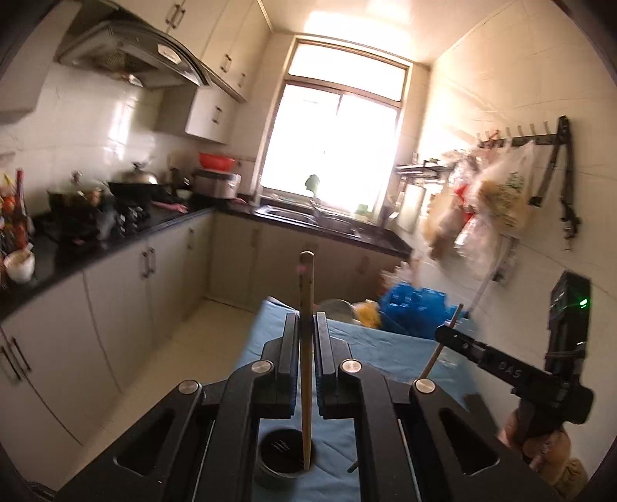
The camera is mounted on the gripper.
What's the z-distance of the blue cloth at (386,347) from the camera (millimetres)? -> Its depth is about 659 mm.
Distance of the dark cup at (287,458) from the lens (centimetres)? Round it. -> It's roughly 25 cm from the lens.
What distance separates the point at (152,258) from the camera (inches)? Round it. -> That's 38 in.
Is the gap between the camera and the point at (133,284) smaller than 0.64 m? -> No
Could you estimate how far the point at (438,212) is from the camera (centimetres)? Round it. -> Roughly 114 cm.
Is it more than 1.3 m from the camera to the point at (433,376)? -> No
